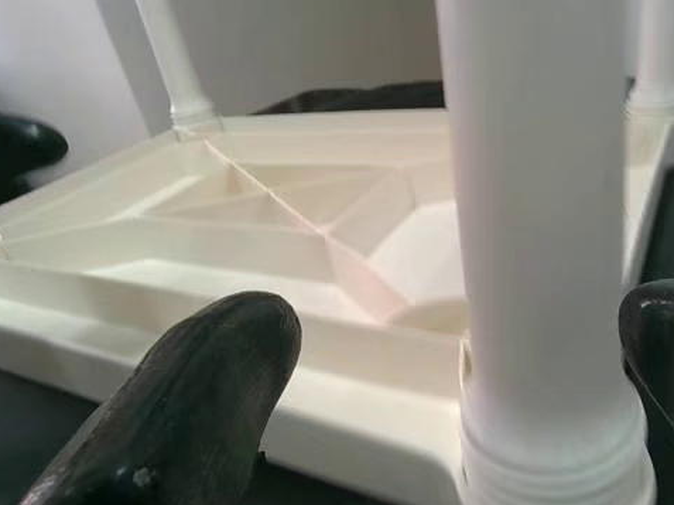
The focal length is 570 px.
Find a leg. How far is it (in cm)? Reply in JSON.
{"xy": [536, 204], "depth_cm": 11.4}
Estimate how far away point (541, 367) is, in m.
0.129
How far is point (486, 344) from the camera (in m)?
0.135
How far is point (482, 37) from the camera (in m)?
0.106
